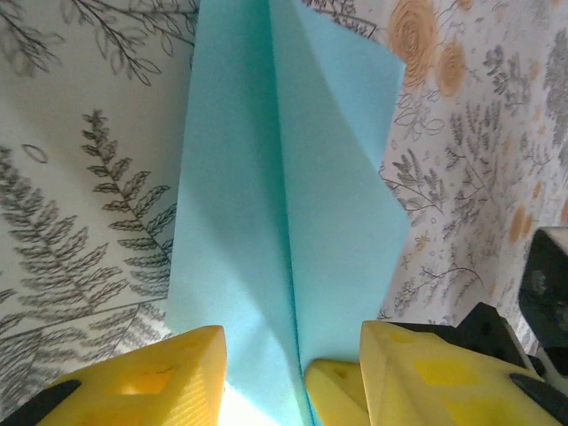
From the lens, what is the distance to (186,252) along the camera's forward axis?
0.342 feet

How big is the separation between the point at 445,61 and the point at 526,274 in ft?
0.369

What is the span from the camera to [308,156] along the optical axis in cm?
11.4

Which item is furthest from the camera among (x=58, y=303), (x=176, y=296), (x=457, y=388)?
(x=176, y=296)

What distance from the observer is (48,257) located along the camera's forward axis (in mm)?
81

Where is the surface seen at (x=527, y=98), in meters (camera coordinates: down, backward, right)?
(-0.093, -0.275, 0.193)

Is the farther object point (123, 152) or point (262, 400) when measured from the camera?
point (262, 400)

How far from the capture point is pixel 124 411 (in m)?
0.059

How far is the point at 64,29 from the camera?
73mm

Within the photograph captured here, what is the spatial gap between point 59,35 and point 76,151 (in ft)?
0.080

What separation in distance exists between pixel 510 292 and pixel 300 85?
15.21 inches

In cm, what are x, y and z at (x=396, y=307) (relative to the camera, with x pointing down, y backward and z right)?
(5.5, -20.4, 6.5)

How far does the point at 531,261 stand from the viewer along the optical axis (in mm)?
138

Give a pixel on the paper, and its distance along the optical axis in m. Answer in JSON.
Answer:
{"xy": [267, 177], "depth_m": 0.114}

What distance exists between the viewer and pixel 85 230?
85mm

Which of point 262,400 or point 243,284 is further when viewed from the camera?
point 262,400

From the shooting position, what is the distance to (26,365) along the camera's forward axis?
0.083 metres

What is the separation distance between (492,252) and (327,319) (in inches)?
9.14
